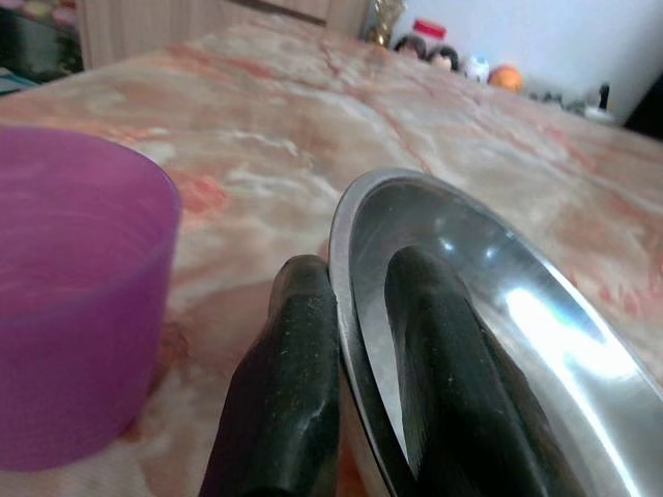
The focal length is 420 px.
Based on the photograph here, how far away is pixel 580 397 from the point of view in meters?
0.19

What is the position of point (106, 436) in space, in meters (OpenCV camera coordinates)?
(-0.072, 0.059, 0.131)

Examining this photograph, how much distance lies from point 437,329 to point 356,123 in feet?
1.25

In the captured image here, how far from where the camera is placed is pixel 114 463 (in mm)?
133

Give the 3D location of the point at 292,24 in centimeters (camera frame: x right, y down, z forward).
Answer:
(-7.6, -39.4, 73.3)

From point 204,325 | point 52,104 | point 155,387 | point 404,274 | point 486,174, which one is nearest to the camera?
point 404,274

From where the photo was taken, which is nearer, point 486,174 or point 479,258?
point 479,258

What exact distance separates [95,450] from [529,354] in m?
0.18

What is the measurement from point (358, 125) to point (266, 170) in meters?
0.15

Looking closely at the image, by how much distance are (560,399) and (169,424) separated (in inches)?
6.50

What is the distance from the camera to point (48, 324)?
79 mm

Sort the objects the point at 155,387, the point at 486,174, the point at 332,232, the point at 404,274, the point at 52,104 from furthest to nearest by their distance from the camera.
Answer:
the point at 486,174 → the point at 52,104 → the point at 155,387 → the point at 332,232 → the point at 404,274

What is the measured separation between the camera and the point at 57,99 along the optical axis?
304 millimetres

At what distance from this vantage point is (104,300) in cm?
8.6

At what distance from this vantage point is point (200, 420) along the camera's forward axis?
151mm

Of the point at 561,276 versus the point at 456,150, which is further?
the point at 456,150

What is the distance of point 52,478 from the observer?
0.414ft

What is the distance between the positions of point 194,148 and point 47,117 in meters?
0.10

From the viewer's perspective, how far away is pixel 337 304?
8.1 cm

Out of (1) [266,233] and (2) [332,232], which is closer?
(2) [332,232]

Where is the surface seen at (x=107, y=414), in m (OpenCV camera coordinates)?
(-0.067, 0.048, 0.121)

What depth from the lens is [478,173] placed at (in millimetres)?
404

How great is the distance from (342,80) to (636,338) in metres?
0.42
